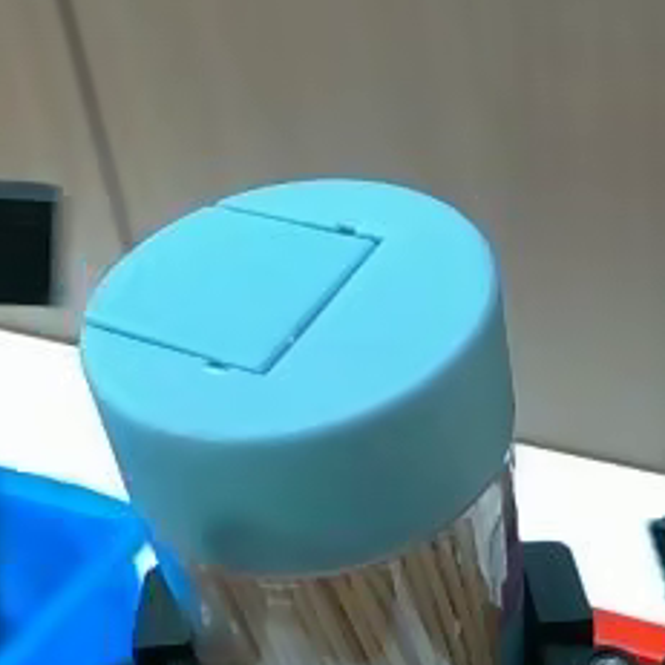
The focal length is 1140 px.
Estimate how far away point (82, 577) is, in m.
0.426
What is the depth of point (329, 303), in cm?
11.8
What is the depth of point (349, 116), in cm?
53.7
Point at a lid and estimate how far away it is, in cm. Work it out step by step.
Location: (297, 369)
Edge pixels: (98, 407), (506, 348)
Span in pixels = √((506 − 98)² + (407 − 348)²) = 412 px
Real span ≈ 4.1 cm
Depth = focal length × real span ÷ span in pixels = 1140 × 4.1 ÷ 412 = 11.3 cm
